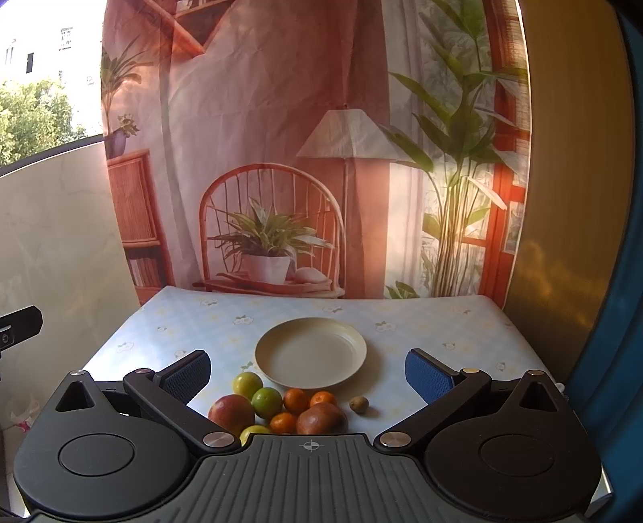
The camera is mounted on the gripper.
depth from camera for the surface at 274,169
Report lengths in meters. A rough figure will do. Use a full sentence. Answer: Measured from the camera, the surface at 274,169 is 0.70 m away.
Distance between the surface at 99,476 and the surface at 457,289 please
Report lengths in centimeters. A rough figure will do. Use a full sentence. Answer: The distance of the surface at 99,476 from the surface at 457,289 is about 87 cm.
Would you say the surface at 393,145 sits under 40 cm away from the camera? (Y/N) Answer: N.
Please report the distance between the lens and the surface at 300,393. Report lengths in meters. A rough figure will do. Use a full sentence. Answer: From where the picture was taken, the surface at 300,393 is about 0.41 m away.
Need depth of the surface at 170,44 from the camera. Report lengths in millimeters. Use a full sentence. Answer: The z-distance from the camera to the surface at 170,44 is 560 mm.
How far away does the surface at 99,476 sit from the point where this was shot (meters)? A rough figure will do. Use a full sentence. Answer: The surface at 99,476 sits 0.04 m from the camera.
